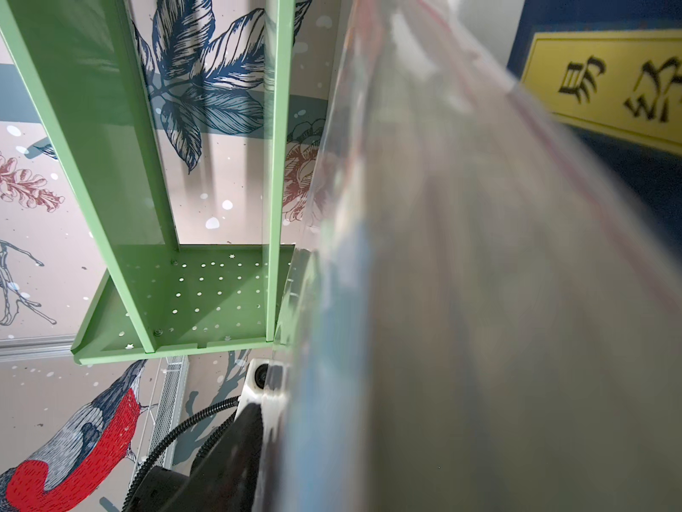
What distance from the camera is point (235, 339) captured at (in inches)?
16.33

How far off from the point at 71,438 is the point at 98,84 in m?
0.77

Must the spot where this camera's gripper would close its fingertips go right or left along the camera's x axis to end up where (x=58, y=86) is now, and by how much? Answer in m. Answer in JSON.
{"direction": "left", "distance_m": 0.191}

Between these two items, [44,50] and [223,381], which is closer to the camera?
[44,50]

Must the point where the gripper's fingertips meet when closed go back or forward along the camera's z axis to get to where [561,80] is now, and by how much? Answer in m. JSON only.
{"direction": "forward", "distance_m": 0.026}

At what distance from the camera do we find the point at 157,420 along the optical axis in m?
0.68

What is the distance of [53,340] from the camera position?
2.520ft

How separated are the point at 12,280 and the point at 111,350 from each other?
0.55 meters

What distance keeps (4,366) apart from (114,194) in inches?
32.88

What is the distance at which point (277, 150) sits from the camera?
235mm

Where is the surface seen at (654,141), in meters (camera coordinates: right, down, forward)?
(0.102, -0.035, 0.094)

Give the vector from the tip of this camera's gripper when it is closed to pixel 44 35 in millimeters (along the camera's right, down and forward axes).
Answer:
(-187, -180, 84)

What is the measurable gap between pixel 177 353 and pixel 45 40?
32.6cm

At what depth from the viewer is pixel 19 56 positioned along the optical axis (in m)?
0.16

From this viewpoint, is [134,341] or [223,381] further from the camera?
[223,381]

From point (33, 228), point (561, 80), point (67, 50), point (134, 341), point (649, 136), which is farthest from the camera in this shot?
point (33, 228)

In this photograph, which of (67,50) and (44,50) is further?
(67,50)

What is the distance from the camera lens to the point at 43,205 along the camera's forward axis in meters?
0.58

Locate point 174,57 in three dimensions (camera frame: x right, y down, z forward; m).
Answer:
(-0.282, -0.314, 0.479)

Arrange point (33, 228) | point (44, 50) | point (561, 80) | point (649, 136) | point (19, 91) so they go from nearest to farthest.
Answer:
1. point (649, 136)
2. point (561, 80)
3. point (44, 50)
4. point (19, 91)
5. point (33, 228)

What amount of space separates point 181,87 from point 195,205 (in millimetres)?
227

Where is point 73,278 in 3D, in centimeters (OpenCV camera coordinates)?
(-64.4, 5.1, 68.6)

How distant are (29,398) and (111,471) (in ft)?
0.93

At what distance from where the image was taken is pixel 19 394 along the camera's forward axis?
68.9 cm

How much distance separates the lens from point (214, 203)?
655 millimetres

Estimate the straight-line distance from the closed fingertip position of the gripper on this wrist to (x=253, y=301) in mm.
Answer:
400

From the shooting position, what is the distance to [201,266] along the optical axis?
0.50 metres
